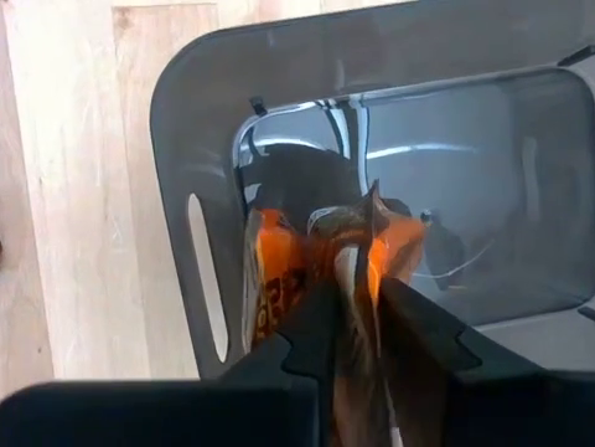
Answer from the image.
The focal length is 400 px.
Is the gap between the fingertips and the bin @ column 472, row 163 smaller than 5 cm?
Answer:
no
Can you tell me the distance from the gripper's fingers to the brown-orange packet @ column 324, row 267?
Answer:
The brown-orange packet @ column 324, row 267 is 1.2 cm away.
